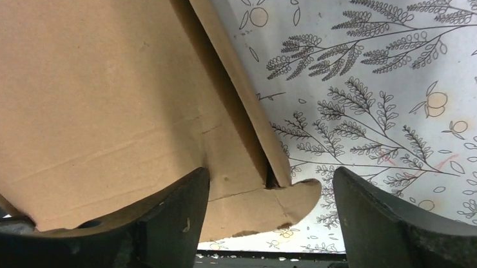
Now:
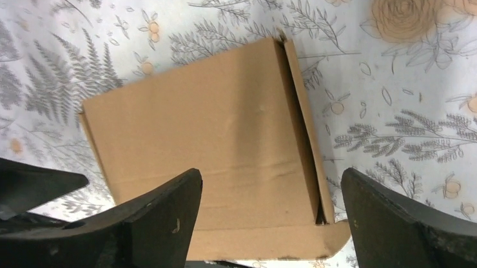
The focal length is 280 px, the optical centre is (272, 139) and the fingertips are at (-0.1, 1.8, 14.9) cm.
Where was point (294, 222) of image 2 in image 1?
[238, 190]
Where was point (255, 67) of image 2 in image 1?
out of view
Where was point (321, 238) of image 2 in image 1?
[278, 203]
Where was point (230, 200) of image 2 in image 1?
[152, 178]
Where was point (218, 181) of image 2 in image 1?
[128, 157]
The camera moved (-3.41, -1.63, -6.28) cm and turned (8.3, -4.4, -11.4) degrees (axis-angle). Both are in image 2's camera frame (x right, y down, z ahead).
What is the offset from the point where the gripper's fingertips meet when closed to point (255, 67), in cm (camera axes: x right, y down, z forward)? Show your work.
In image 1: out of view, so can't triangulate
Depth by eye ≈ 18.6 cm
Right of the camera = (x − centre x) × depth / focal length = (255 − 272) × 18.6 / 280 = -1.1 cm
Down from the camera = (y − centre y) × depth / focal length = (67 − 139) × 18.6 / 280 = -4.8 cm
From the fingertips = (right, down, depth) − fingertips = (-1.1, -4.8, 18.6) − (-0.1, 1.8, 14.9) = (-1.0, -6.6, 3.7) cm
Between the fingers? no
